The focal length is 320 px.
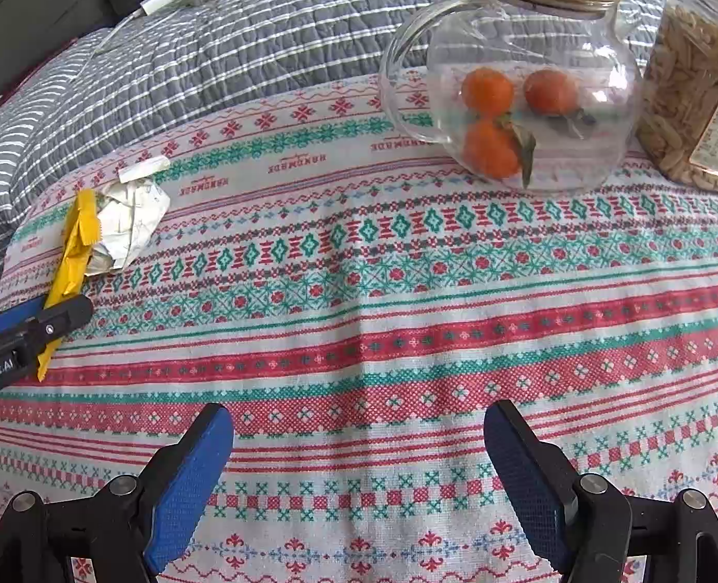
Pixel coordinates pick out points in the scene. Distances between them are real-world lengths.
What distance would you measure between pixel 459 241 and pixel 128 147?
284 mm

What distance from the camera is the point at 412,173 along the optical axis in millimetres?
195

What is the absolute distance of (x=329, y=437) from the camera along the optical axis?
14.3 centimetres

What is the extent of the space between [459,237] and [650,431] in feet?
0.439

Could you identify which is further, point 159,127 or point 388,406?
point 159,127

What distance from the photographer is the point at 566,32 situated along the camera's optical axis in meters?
0.111

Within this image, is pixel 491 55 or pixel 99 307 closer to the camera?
pixel 491 55

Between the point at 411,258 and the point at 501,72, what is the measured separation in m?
0.104

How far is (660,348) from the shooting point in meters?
0.129

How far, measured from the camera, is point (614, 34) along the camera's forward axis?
0.345 feet

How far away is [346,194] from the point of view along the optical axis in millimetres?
196

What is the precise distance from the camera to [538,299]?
15.2 cm

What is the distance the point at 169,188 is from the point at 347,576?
25.1 centimetres

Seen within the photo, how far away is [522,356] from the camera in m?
0.143

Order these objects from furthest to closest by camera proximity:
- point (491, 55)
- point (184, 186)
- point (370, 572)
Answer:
point (184, 186) → point (491, 55) → point (370, 572)

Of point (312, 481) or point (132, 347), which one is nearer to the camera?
point (312, 481)

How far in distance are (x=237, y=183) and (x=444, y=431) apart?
18.4 centimetres

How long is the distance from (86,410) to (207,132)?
0.209m

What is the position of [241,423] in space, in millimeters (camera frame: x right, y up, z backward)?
(-53, -60, -151)

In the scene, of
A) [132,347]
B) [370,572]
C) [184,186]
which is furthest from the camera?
[184,186]

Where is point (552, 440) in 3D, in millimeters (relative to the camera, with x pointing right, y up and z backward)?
(79, -61, -124)

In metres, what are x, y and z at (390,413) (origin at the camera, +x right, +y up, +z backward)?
(0.013, -0.050, -0.143)

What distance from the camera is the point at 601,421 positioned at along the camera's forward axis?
0.123 metres
